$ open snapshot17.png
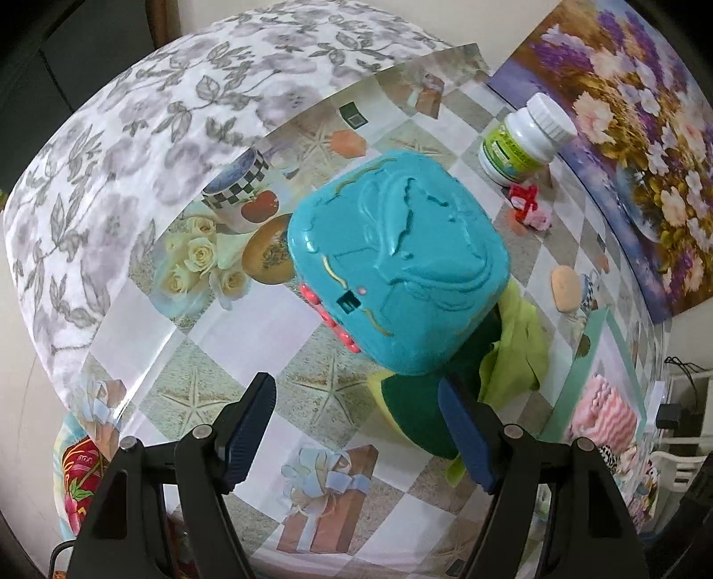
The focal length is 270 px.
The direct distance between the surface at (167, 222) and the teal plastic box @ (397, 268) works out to seventeen centimetres.
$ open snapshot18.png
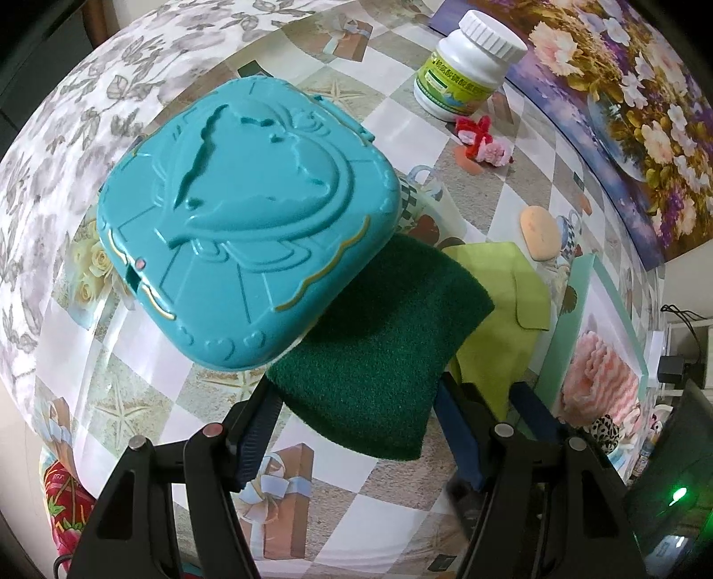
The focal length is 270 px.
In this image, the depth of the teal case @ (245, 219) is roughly six centimetres.
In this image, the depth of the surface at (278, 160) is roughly six centimetres.
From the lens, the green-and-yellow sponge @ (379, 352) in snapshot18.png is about eleven centimetres away.
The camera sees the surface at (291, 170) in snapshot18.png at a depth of six centimetres.
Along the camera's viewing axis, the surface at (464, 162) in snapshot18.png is eighteen centimetres out.
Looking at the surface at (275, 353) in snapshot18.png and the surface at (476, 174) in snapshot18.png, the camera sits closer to the surface at (275, 353) in snapshot18.png.
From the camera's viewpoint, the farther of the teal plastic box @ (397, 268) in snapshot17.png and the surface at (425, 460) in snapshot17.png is the surface at (425, 460) in snapshot17.png.
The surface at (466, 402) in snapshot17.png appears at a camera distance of nine centimetres.
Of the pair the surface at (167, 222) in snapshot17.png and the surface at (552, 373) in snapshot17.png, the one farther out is the surface at (552, 373) in snapshot17.png.
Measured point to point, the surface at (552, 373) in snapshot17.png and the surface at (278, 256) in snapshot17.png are twenty-seven centimetres apart.
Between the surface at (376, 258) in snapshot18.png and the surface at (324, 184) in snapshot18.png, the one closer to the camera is the surface at (324, 184) in snapshot18.png.
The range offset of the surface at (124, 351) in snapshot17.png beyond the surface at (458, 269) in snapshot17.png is four centimetres.
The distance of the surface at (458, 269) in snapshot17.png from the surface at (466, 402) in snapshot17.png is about five centimetres.
